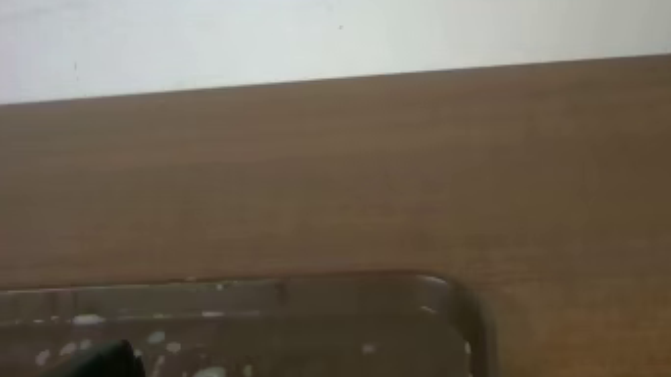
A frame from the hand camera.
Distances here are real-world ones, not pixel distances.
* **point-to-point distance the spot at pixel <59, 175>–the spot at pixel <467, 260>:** 13.7 inches
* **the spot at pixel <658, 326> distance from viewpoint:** 12.0 inches
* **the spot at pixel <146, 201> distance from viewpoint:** 19.5 inches
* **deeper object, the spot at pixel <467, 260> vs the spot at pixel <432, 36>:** the spot at pixel <432, 36>
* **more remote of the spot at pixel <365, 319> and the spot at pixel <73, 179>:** the spot at pixel <73, 179>
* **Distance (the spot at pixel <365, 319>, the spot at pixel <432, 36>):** 13.4 inches
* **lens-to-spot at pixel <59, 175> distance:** 21.6 inches
